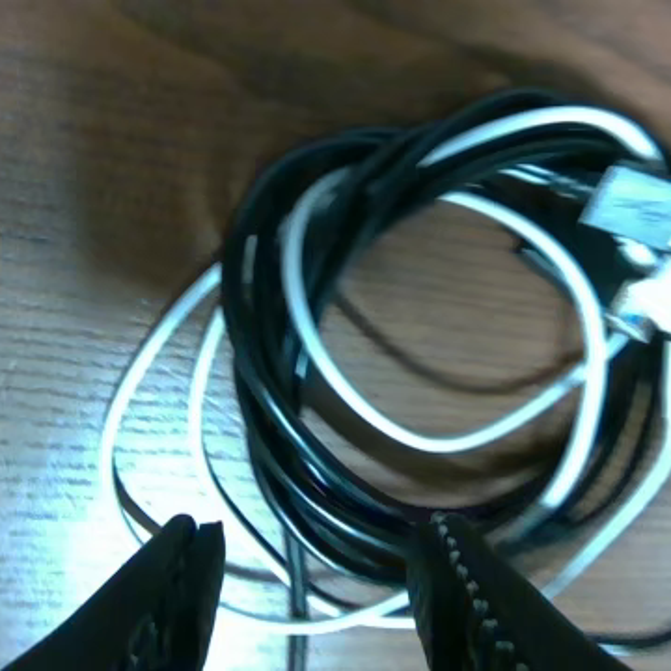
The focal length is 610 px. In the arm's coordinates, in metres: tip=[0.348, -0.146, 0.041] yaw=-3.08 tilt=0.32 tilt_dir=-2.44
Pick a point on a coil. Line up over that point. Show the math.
Coil: pixel (446, 373)
Where the gripper would land: (266, 442)
Gap right in the image ~ 0.047 m
Gap up in the image ~ 0.009 m
Image right, in the arm's axes = (cos(yaw), sin(yaw)) = (cos(-3.08), sin(-3.08)) = (-0.998, -0.062)
Image up, in the arm's axes = (-sin(yaw), cos(yaw)) = (0.062, -0.998)
Move = gap right * image right + gap up * image up = 0.047 * (-0.998, -0.062) + 0.009 * (0.062, -0.998) = (-0.046, -0.012) m
Goal = tip + move = (0.348, -0.146) + (-0.046, -0.012) = (0.302, -0.158) m
Length of the move = sqrt((-0.046)**2 + (-0.012)**2) = 0.048 m
Already lined up (within 0.02 m)? 0.048 >= 0.02, so no
